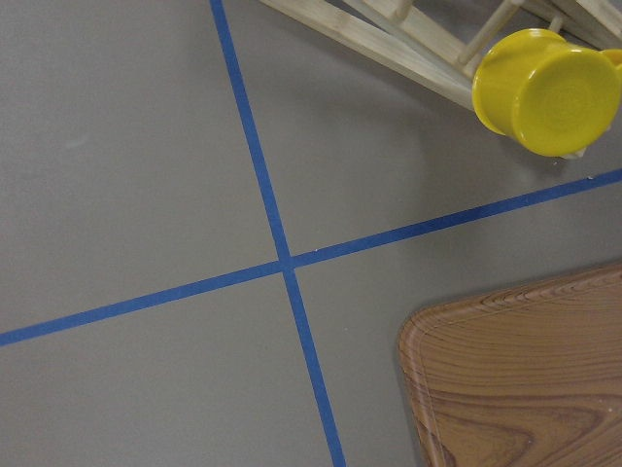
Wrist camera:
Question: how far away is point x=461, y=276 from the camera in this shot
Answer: Estimated at 37.0 cm.

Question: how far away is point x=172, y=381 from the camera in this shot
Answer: Estimated at 36.4 cm.

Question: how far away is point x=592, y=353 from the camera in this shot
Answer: Estimated at 35.3 cm.

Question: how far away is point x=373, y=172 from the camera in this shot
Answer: Estimated at 37.3 cm.

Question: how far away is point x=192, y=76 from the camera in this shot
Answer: Estimated at 37.2 cm.

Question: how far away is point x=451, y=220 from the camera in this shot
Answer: Estimated at 37.3 cm.

